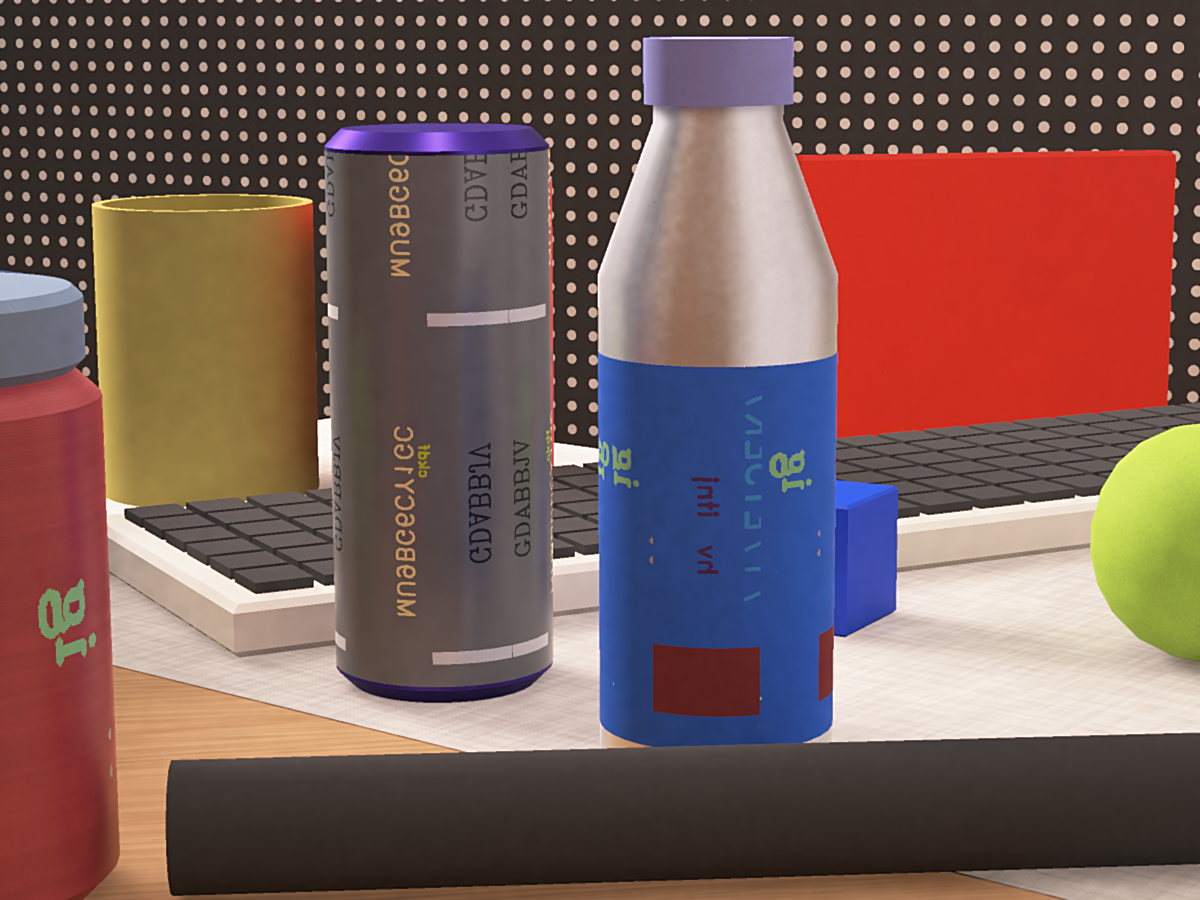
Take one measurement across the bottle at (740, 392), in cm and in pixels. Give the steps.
Actual span ≈ 4.8 cm
Opposite edges: (598, 392), (836, 392)
Span in the image = 836 − 598 = 238 px
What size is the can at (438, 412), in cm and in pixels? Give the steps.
Actual span ≈ 13.5 cm
Opposite edges: (436, 123), (442, 702)
Span in the image = √((442 − 436)² + (702 − 123)²) = 579 px
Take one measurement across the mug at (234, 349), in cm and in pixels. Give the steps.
Actual span ≈ 7.1 cm
Opposite edges: (98, 353), (315, 347)
Span in the image = √((315 − 98)² + (353 − 347)²) = 217 px
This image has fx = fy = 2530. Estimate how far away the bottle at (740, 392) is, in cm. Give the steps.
Distance = focal length × actual span ÷ span in the image = 2530 × 4.8 ÷ 238 = 51.0 cm
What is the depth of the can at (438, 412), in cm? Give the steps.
Distance = focal length × actual span ÷ span in the image = 2530 × 13.5 ÷ 579 = 59.0 cm
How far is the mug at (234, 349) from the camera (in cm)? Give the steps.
Distance = focal length × actual span ÷ span in the image = 2530 × 7.1 ÷ 217 = 82.8 cm
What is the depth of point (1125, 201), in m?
2.821
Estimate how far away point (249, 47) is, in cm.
470.6
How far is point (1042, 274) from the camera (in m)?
2.820
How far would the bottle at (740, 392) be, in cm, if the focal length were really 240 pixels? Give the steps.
Distance = focal length × actual span ÷ span in the image = 240 × 4.8 ÷ 238 = 4.8 cm
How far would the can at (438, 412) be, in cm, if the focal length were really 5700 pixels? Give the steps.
Distance = focal length × actual span ÷ span in the image = 5700 × 13.5 ÷ 579 = 132.9 cm
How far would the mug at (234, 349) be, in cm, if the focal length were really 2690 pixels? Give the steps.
Distance = focal length × actual span ÷ span in the image = 2690 × 7.1 ÷ 217 = 88.0 cm
